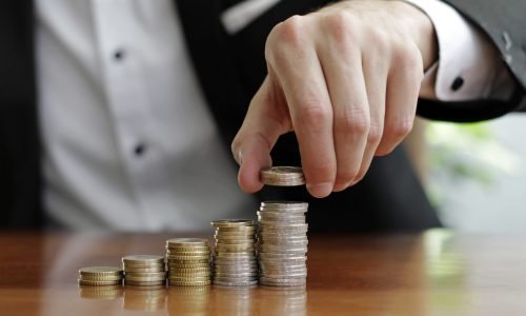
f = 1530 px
Tell me the distance from the viewpoint to the spot at pixel (242, 267). (in cm) A rough figure will do.
79 cm.
what is distance between the gold coin at (282, 176) and the spot at pixel (443, 98)
(in cm) A rough figure will do.
33 cm.
I want the depth gap: how far behind the spot at pixel (304, 58) is the spot at pixel (443, 98), in cm? A rough figure will do.
29 cm.
Based on this photo, what's the distance between the spot at pixel (242, 267) and the spot at pixel (304, 58), in cm? A rough figure will do.
12 cm.
Give me the range from the camera to the gold coin at (282, 176). (in cm) A rough figure will do.
80 cm.
I'm checking: the spot at pixel (294, 221) further than 43 cm from the camera?
Yes.
